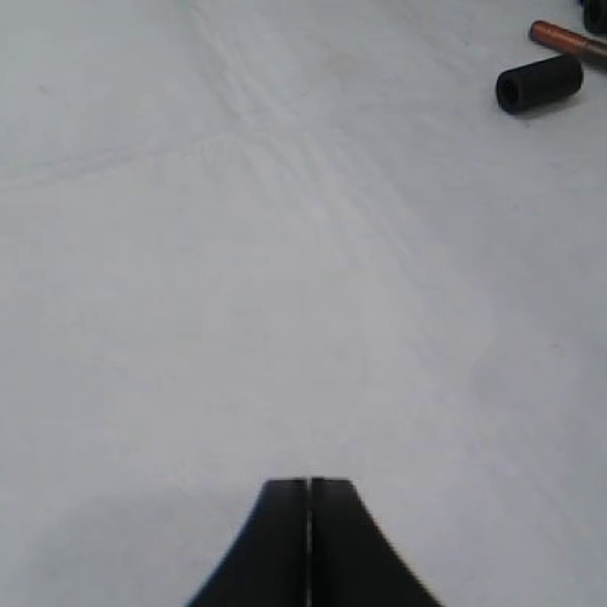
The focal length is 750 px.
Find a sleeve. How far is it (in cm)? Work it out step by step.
Pixel: (538, 84)
Edges: (497, 97), (582, 72)
Size in pixels = √((582 − 497)² + (97 − 72)²) = 89 px
Actual size ≈ 3.9 cm
Depth = focal length × actual size ÷ size in pixels = 750 × 3.9 ÷ 89 = 32.9 cm
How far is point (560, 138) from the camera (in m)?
0.327
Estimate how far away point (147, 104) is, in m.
0.324
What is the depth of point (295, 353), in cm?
24.8
